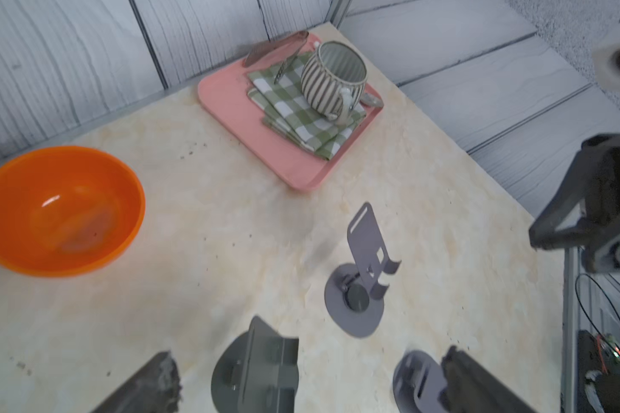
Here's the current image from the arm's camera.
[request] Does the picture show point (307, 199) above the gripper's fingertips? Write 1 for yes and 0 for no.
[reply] 1
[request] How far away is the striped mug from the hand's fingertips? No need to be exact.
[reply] approximately 375 mm
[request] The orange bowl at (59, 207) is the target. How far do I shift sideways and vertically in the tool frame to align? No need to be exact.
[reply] left by 220 mm, then down by 34 mm
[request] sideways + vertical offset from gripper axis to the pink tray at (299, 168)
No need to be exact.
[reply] left by 4 mm, then down by 60 mm
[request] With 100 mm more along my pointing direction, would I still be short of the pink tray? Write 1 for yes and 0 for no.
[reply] 1
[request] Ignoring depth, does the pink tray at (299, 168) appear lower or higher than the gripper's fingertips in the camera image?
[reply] higher
